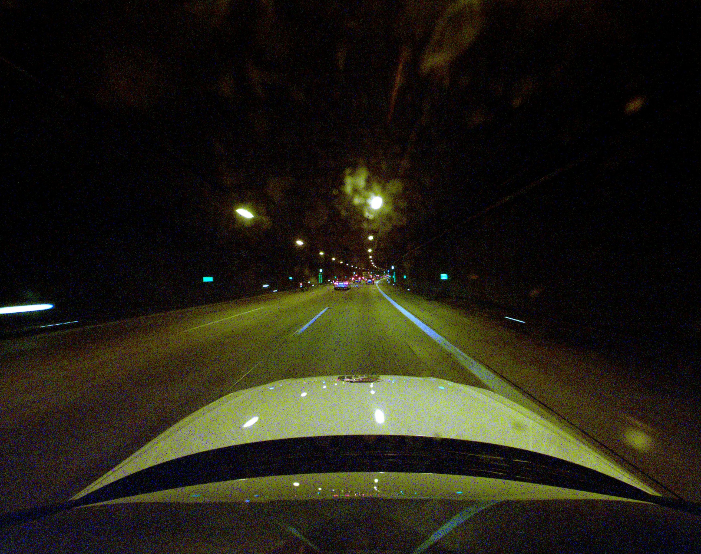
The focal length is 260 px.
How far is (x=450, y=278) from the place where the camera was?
16.4 metres

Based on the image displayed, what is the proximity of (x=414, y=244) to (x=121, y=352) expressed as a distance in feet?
73.7

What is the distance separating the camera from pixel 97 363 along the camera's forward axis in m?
4.76

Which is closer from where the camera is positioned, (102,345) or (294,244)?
(102,345)

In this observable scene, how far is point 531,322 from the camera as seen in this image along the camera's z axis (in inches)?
300

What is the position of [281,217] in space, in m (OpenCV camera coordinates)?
(-4.22, -3.27, 14.89)

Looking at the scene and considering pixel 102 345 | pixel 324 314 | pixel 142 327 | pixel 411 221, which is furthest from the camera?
pixel 411 221

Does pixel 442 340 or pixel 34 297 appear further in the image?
pixel 34 297

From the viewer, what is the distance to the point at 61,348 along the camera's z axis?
5837 millimetres

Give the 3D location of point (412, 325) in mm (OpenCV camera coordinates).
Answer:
(1777, 1522, 8181)

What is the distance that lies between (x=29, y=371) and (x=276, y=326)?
4.80 meters

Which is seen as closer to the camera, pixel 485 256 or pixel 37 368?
pixel 37 368

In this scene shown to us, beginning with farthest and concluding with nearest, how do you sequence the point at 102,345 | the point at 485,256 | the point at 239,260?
the point at 239,260, the point at 485,256, the point at 102,345

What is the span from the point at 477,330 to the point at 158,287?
15.0 m

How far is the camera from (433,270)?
20.6 m

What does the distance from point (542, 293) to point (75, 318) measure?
52.8 ft

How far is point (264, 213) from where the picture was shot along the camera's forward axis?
552 inches

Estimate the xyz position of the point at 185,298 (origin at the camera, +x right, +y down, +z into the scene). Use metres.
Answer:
(-10.10, 1.33, 15.55)

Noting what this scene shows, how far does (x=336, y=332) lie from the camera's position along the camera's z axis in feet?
23.6

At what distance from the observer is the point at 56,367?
179 inches

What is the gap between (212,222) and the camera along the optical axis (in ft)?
49.6

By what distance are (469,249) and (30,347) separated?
1543cm

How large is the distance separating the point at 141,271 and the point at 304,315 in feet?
28.3
